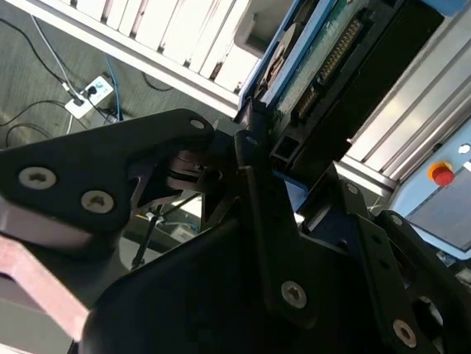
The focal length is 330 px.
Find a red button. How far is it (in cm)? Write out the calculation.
Location: (443, 177)
Edges: (435, 168), (450, 183)
Size in pixels = √((450 - 435)² + (183 - 168)²) = 21 px
Actual size ≈ 3.1 cm
Distance = focal length × actual size / size in pixels = 330 × 3.1 / 21 = 48.7 cm
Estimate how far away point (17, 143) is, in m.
1.513
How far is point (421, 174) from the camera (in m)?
0.521
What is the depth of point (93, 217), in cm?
6.5
